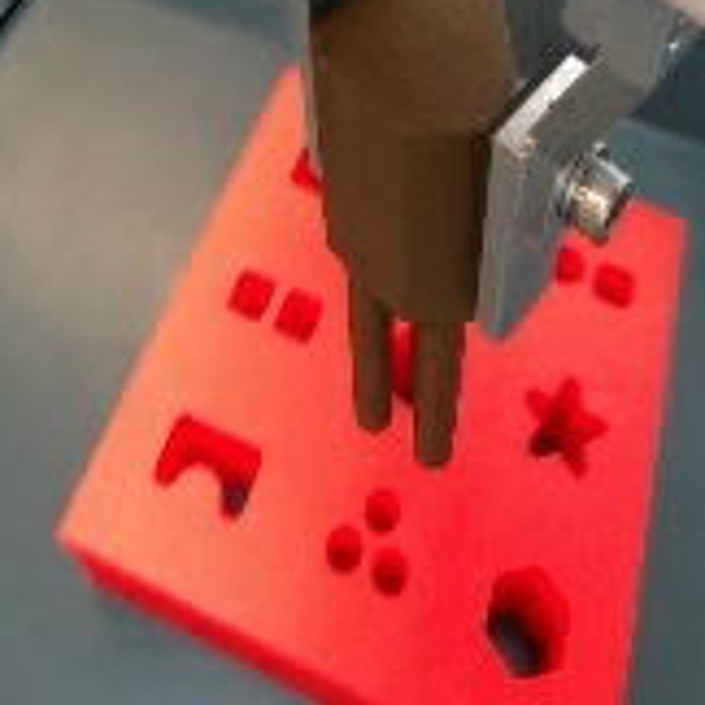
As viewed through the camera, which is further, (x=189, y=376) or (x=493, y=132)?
(x=189, y=376)

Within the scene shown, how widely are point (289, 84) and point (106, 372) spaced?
154mm

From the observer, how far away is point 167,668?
30.6 cm

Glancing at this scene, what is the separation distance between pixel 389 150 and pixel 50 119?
15.02 inches

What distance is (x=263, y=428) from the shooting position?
298 millimetres

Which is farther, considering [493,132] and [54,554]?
[54,554]

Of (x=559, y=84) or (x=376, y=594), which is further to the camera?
(x=376, y=594)

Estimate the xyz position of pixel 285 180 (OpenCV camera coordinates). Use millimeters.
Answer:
(-35, -67, 355)

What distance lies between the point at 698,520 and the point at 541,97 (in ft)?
0.939

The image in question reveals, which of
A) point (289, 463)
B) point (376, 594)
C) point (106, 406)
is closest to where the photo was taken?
point (376, 594)

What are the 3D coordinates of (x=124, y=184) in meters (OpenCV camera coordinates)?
(-0.138, -0.076, 0.417)

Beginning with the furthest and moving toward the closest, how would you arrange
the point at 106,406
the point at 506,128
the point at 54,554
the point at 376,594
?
the point at 106,406
the point at 54,554
the point at 376,594
the point at 506,128

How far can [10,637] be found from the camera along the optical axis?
0.311 meters

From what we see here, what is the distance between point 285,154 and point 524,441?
0.555 ft

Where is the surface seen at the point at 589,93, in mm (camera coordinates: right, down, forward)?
(37, -30, 103)

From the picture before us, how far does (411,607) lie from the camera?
0.268 meters

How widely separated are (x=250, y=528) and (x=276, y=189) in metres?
0.138

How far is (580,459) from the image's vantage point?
0.981 feet

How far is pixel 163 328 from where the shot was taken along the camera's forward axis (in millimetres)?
319

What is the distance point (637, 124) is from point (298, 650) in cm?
34.6

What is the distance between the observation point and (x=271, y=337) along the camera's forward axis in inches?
12.50

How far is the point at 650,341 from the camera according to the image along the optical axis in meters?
0.319

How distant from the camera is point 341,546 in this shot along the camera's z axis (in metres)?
0.289
